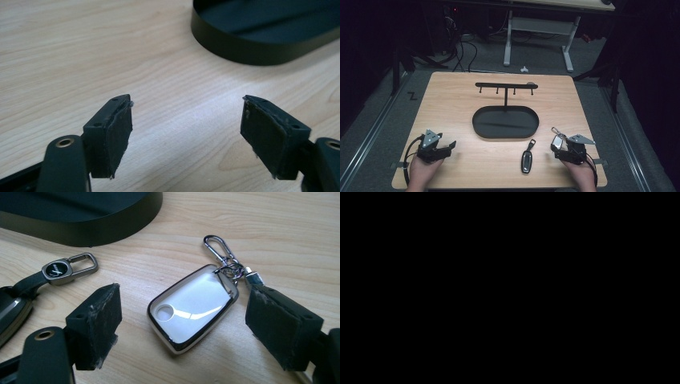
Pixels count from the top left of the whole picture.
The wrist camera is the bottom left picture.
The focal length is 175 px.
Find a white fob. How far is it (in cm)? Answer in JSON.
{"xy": [192, 308], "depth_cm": 12.2}
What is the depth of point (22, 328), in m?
0.132
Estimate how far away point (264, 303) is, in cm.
8.0
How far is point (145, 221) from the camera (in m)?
0.182
